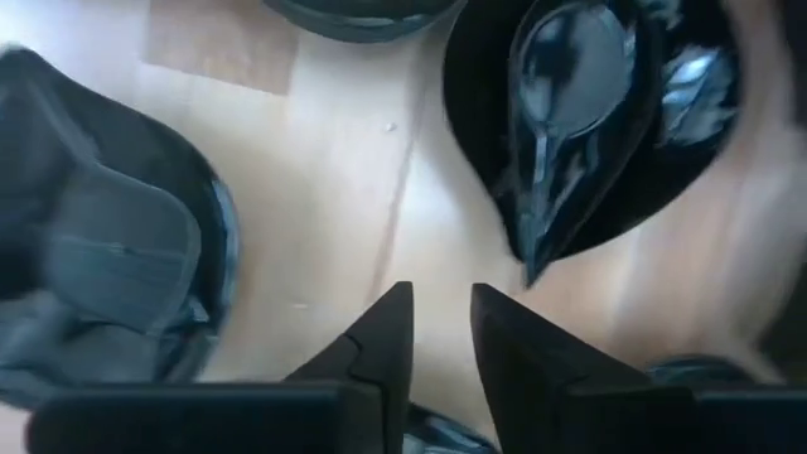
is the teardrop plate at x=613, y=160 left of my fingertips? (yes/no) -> No.
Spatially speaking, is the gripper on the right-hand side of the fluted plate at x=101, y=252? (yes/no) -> Yes.
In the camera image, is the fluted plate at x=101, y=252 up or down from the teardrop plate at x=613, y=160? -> Down.
